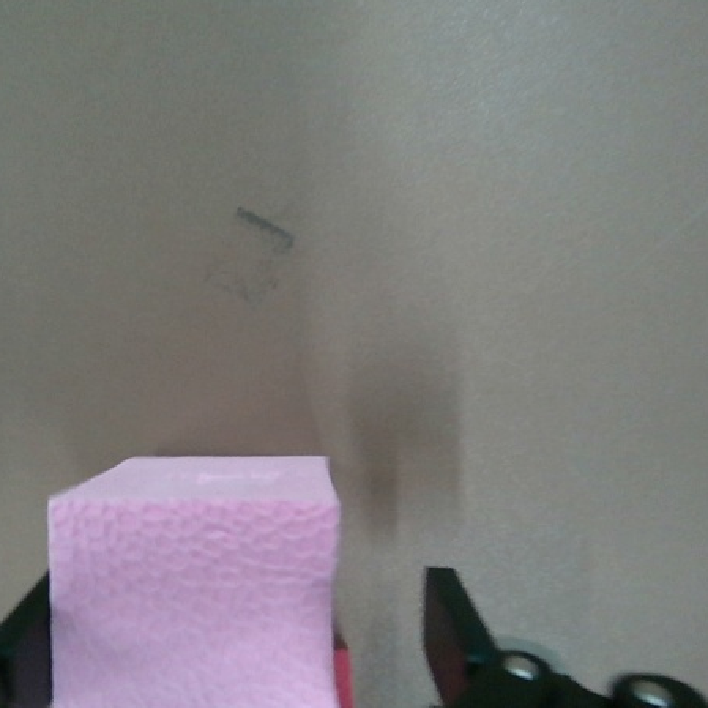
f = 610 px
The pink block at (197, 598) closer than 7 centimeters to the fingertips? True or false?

True

